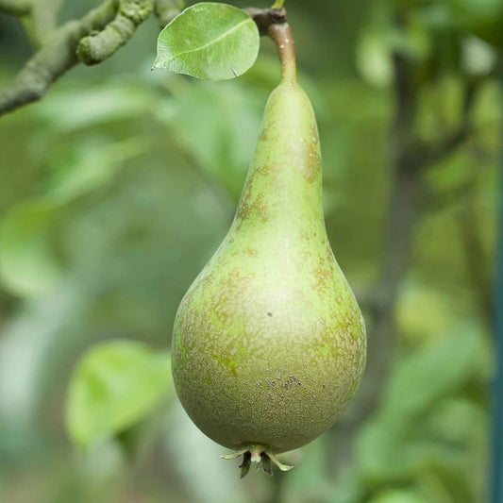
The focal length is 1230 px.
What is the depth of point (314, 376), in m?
0.357
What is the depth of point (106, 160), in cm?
60.3
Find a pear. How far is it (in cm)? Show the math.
Location: (271, 306)
Opposite edges: (257, 459), (293, 74)
Apparent size = √((293 − 257)² + (459 − 74)²) = 387 px
True size ≈ 11.4 cm
Distance from the camera = focal length × true size / apparent size = 1230 × 11.4 / 387 = 36.2 cm
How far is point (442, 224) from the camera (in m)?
0.829
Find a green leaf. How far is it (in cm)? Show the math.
Location: (114, 389)
Opposite edges: (68, 429), (166, 353)
Apparent size = √((166 − 68)² + (429 − 353)²) = 124 px
True size ≈ 5.6 cm
Distance from the camera = focal length × true size / apparent size = 1230 × 5.6 / 124 = 55.5 cm
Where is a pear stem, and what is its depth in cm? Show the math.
Location: (285, 50)
Opposite edges: (278, 24), (293, 82)
Apparent size = √((293 − 278)² + (82 − 24)²) = 60 px
True size ≈ 1.8 cm
Distance from the camera = focal length × true size / apparent size = 1230 × 1.8 / 60 = 36.9 cm
